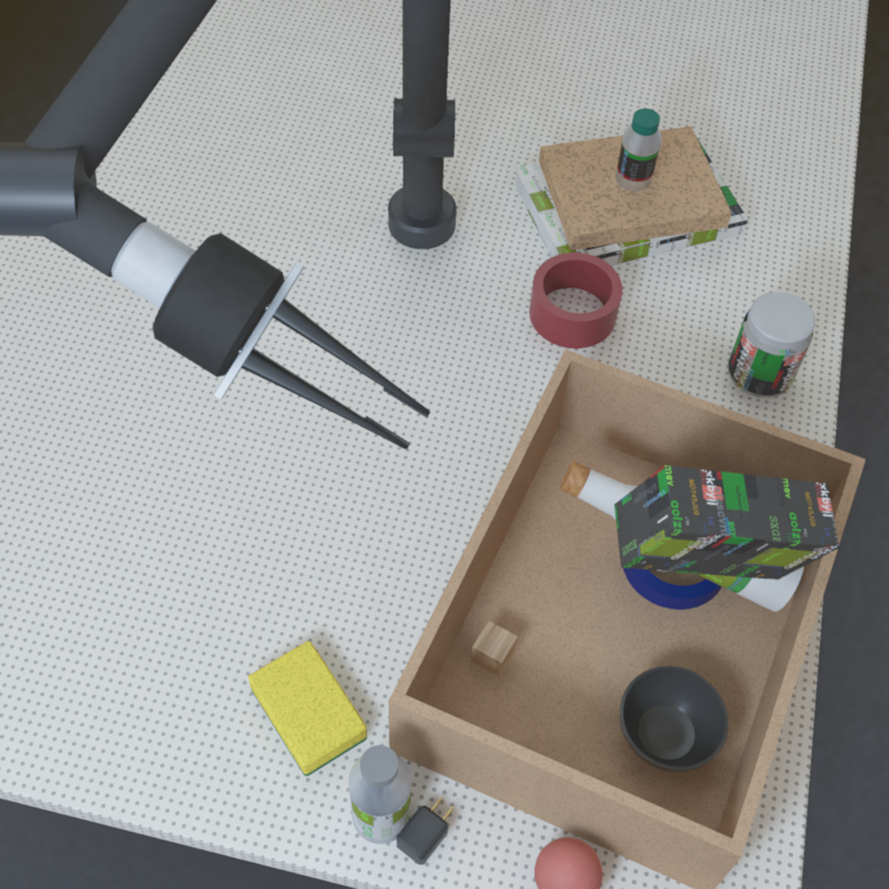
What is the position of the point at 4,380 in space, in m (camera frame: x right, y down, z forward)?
(-0.467, -0.068, 1.329)

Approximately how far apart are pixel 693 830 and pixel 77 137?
0.678 m

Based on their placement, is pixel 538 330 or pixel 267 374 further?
pixel 538 330

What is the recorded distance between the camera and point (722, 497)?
1.038 meters

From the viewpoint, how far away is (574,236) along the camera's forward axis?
55.14 inches

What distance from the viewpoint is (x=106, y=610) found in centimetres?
118.6

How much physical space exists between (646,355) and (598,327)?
0.066 meters

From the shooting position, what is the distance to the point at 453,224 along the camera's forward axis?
4.737 ft

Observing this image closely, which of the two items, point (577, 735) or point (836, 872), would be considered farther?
point (836, 872)

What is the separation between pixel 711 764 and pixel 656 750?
5.1 cm

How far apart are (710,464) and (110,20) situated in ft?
6.146

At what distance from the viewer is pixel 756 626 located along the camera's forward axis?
3.917ft

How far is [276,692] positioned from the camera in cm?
111.4

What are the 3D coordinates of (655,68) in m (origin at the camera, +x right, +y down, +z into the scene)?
(0.276, -0.491, 1.633)

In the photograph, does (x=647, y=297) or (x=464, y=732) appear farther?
(x=647, y=297)

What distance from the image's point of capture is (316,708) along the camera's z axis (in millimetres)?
1107

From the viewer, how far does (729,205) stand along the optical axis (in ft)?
4.807
